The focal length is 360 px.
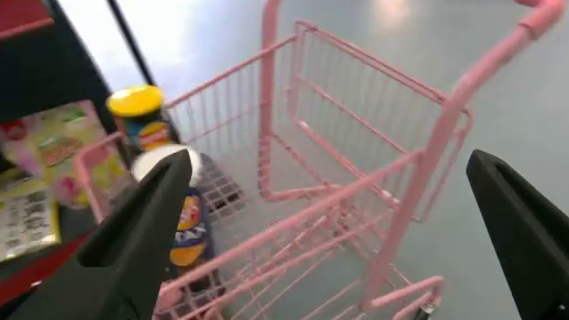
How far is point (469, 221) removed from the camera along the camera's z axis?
1.184m

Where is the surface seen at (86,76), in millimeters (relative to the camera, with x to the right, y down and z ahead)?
(-449, -188, 851)

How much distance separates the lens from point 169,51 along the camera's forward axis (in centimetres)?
220.6

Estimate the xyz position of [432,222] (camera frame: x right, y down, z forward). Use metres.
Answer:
(0.494, 0.212, 1.189)

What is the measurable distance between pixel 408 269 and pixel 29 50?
1.117 metres

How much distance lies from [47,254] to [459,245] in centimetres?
110.6

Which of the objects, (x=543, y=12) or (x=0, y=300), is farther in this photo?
(x=0, y=300)

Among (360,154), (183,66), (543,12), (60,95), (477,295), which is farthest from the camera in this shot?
(183,66)

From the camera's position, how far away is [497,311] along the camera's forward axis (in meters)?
0.996

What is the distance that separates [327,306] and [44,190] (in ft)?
2.509

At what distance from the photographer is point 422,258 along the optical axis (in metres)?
1.122

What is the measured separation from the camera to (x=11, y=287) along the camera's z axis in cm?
68.6

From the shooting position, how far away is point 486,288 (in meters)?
1.044

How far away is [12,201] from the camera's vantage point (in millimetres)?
770

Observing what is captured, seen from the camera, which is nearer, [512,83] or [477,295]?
[477,295]

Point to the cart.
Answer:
(389, 186)

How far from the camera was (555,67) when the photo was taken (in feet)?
6.039

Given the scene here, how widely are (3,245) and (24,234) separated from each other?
3.7cm
